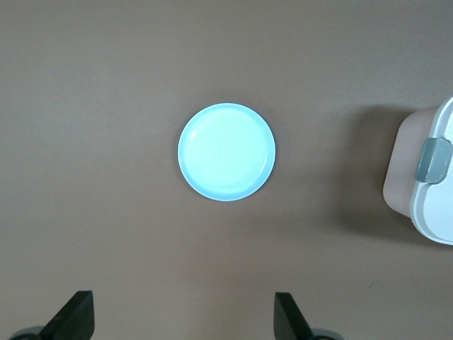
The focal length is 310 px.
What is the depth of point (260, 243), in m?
0.631
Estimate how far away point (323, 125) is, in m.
0.589
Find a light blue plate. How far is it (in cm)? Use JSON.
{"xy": [227, 148], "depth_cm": 59.4}
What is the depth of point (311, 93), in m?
0.580
